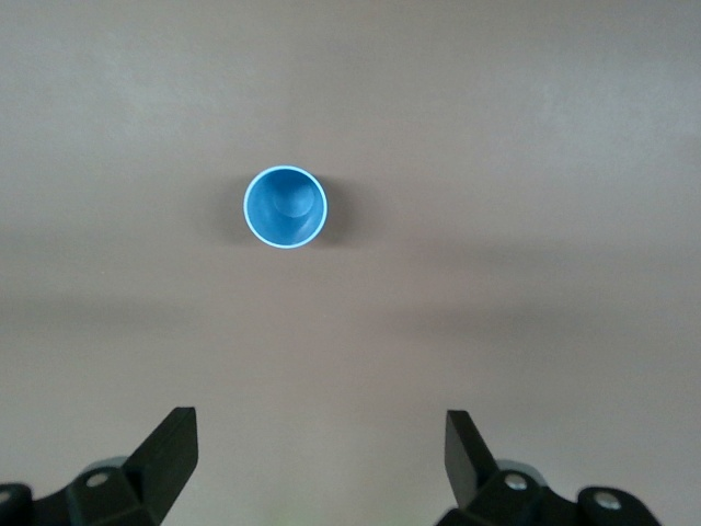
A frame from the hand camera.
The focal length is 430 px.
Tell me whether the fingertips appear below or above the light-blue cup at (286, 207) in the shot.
below

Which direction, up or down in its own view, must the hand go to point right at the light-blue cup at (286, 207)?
up

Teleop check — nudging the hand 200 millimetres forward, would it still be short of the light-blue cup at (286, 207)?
yes

